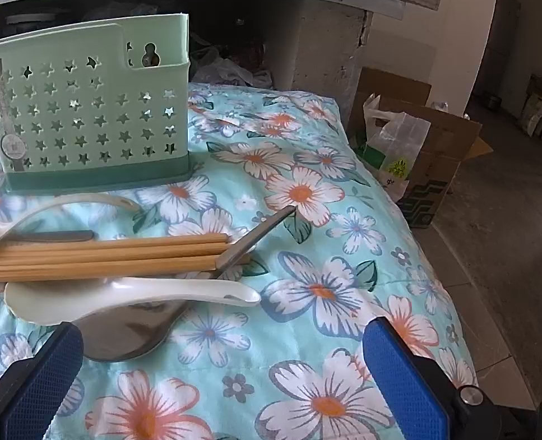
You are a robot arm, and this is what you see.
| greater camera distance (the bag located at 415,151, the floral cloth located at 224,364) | the bag |
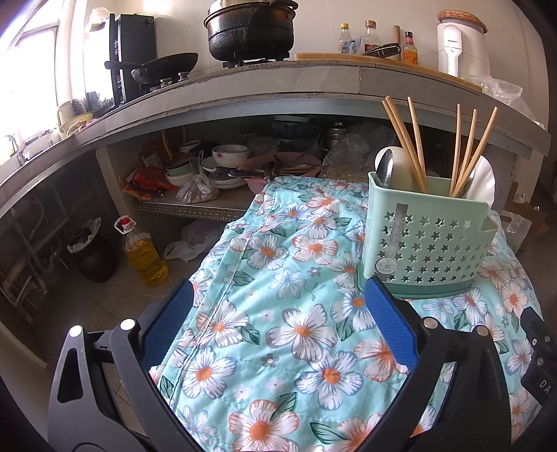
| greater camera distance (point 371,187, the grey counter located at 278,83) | the grey counter located at 278,83 |
